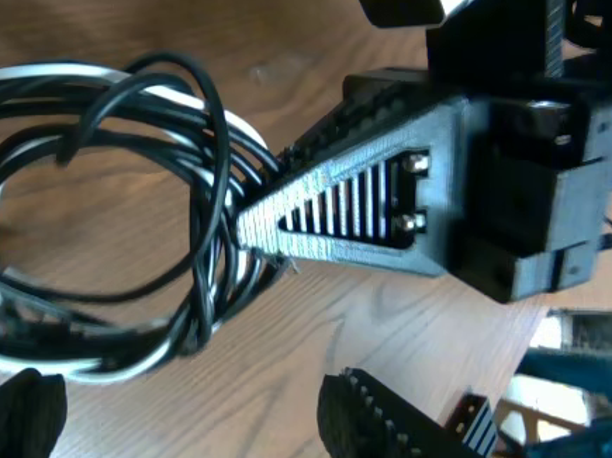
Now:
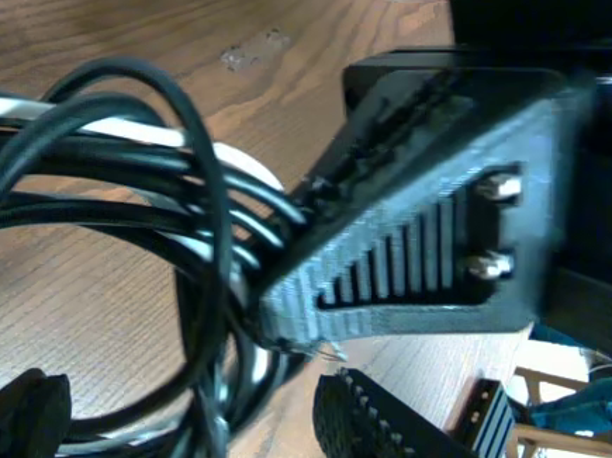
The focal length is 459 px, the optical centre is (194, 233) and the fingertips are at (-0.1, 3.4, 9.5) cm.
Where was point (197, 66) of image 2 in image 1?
[230, 76]
